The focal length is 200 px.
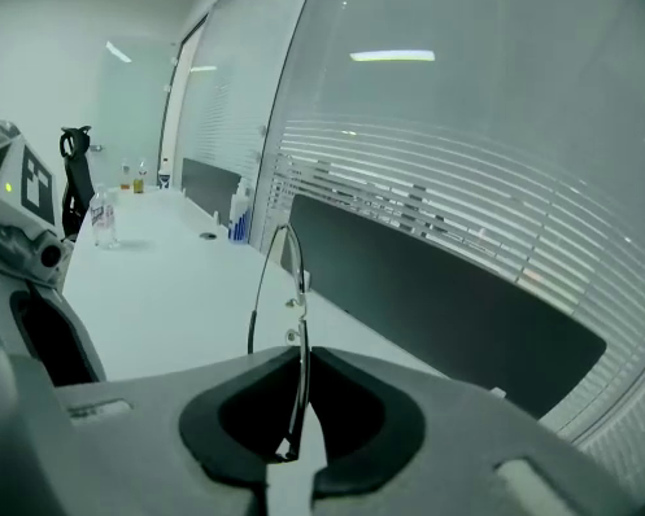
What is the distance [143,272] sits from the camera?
0.398m

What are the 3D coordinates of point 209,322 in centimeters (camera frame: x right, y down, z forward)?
(-23.0, 13.5, 35.9)

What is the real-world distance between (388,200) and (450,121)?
0.220m

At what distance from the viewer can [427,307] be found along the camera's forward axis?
0.373 meters

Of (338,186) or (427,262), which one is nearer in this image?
(427,262)

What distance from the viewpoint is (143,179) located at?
954 mm

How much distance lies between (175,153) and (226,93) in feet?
2.676

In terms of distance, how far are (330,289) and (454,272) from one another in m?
0.293

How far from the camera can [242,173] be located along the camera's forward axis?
0.684 meters

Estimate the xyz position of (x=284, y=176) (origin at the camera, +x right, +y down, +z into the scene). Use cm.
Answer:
(-11.8, -25.8, 58.3)

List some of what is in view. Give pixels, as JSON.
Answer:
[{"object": "small clear bottle", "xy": [105, 221]}, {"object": "glasses", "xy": [304, 361]}, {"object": "black office chair", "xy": [79, 175]}]

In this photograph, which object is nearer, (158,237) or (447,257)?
(447,257)

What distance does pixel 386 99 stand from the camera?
37.5cm

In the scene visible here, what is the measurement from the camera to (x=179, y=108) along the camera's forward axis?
1.081m

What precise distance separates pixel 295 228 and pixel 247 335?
0.306m

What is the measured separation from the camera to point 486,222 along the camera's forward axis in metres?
0.326

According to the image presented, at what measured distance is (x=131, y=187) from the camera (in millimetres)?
949
